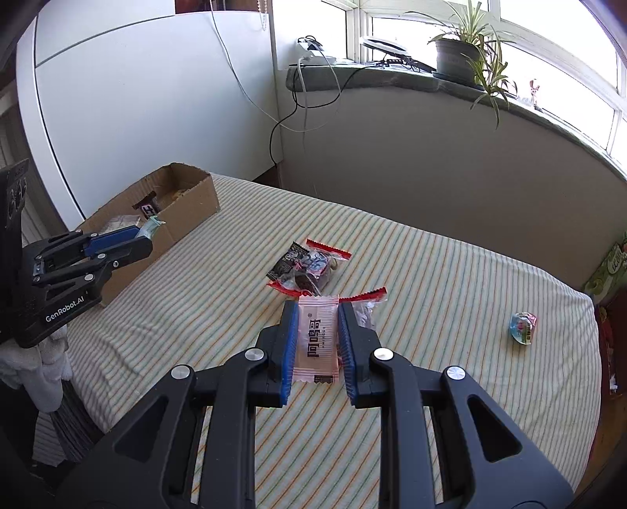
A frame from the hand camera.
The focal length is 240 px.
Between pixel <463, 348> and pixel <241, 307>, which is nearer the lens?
pixel <463, 348>
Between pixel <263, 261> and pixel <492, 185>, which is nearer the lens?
pixel <263, 261>
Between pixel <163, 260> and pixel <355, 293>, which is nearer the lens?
pixel <355, 293>
